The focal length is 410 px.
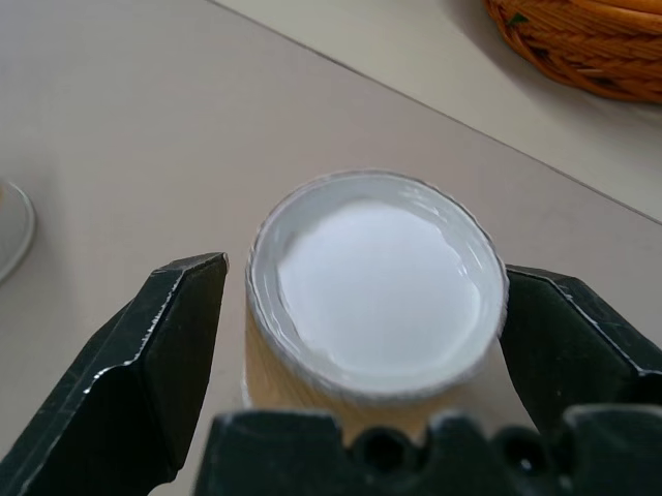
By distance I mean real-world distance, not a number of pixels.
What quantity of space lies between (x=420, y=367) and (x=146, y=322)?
1.93 inches

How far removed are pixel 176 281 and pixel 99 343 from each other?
16 millimetres

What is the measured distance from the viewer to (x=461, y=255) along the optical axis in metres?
0.091

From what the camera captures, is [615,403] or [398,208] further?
[398,208]

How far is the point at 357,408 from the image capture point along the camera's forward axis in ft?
0.238

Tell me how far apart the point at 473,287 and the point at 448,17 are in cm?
31.6

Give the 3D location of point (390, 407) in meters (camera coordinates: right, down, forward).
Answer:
(0.011, 0.028, 0.072)

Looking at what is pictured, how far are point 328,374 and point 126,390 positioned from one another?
0.033 meters

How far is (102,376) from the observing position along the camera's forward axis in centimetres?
5.5

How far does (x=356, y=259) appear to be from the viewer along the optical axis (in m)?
0.089

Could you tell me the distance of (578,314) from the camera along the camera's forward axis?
0.225 feet

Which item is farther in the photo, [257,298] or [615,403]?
[257,298]

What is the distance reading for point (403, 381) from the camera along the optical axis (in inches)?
2.92

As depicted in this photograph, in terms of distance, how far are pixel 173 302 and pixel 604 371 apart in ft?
0.229

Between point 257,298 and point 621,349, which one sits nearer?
point 621,349

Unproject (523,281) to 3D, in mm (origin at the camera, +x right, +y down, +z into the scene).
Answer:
(40, 7, 83)

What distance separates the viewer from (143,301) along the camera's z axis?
68mm

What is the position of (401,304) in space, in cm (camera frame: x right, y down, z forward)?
(1.6, 1.2, 8.5)

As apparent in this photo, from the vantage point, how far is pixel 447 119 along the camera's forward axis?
0.249m

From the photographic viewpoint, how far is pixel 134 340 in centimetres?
6.0
